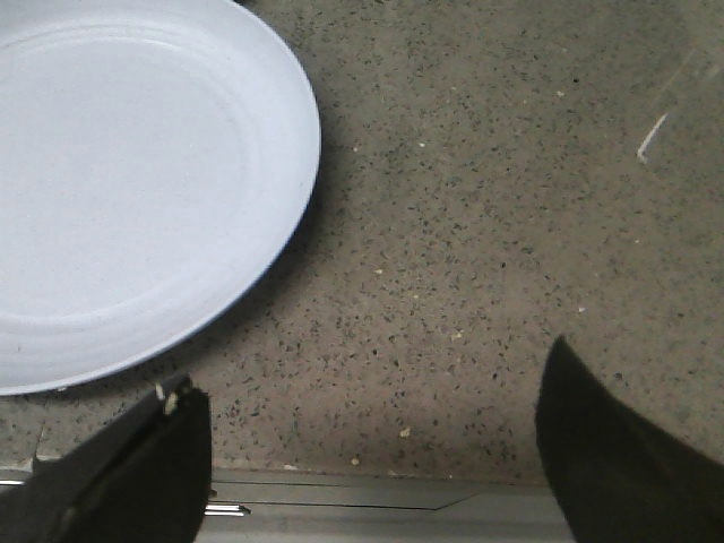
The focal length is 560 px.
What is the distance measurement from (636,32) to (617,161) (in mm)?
104

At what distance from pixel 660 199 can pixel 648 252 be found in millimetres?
34

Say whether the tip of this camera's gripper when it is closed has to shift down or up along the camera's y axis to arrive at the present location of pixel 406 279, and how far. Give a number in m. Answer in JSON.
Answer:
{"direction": "up", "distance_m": 0.022}

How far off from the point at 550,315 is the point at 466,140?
10.2 centimetres

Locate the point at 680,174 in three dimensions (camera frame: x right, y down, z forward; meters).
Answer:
(0.166, -0.043, 0.290)

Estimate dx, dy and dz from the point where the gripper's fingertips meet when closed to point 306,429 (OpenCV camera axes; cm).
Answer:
(-2.4, 3.6, 10.5)

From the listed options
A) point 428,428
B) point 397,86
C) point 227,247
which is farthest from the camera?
point 397,86

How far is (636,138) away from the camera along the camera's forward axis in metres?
0.300

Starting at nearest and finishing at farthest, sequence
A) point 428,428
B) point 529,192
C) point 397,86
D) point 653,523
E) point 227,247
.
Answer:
1. point 653,523
2. point 428,428
3. point 227,247
4. point 529,192
5. point 397,86

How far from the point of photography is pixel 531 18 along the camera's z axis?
341mm

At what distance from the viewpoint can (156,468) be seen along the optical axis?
9.1 centimetres

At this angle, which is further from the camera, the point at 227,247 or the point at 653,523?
the point at 227,247

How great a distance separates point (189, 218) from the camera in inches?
10.38

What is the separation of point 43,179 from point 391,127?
17.4cm

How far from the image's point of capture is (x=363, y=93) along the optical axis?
307mm

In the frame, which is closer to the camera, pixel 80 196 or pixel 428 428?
pixel 428 428

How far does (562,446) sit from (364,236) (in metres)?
0.171

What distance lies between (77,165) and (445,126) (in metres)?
0.187

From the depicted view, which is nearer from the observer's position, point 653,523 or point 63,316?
point 653,523

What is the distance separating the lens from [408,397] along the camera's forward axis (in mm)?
229

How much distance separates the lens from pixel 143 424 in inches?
3.58

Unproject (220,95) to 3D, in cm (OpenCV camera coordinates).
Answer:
(-7.4, -8.7, 30.0)

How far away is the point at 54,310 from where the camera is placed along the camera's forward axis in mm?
239

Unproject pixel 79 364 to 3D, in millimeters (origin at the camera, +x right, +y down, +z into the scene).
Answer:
(-103, 40, 208)

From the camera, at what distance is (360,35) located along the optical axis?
1.075 ft

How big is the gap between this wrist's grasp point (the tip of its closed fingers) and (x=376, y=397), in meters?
0.115

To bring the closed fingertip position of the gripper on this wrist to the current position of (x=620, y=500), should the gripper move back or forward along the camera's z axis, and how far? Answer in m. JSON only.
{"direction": "back", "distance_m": 0.034}
